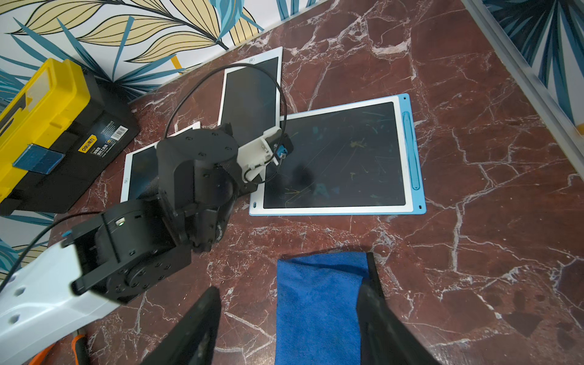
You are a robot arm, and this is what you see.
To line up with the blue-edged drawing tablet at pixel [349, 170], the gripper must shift right.
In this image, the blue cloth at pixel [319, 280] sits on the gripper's right.
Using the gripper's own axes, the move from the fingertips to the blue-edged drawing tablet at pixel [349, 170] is 10.2 centimetres right, 5.3 centimetres down and 25.3 centimetres forward.
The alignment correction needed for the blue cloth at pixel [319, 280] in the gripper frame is 4.4 centimetres right and 16.4 centimetres down.
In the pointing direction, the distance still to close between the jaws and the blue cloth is 14.1 centimetres.
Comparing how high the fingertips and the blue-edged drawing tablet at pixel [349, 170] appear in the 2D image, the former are lower.
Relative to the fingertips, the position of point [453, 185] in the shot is higher.
